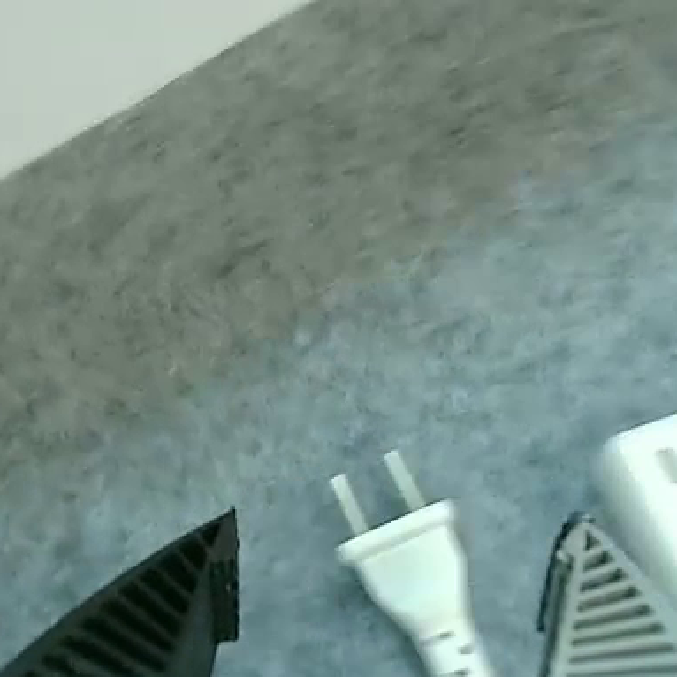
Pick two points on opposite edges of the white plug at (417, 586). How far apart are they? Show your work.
True size ~ 2.0 cm
Edge pixels: (372, 598), (468, 574)
Size in pixels = sqrt((468 - 372)**2 + (598 - 574)**2) = 99 px
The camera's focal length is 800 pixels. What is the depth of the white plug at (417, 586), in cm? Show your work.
Depth = focal length * true size / size in pixels = 800 * 2.0 / 99 = 16.2 cm
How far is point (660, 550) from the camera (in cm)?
14.2
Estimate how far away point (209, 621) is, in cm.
11.9
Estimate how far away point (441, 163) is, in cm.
20.2
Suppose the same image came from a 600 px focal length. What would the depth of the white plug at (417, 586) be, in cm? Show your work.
Depth = focal length * true size / size in pixels = 600 * 2.0 / 99 = 12.1 cm
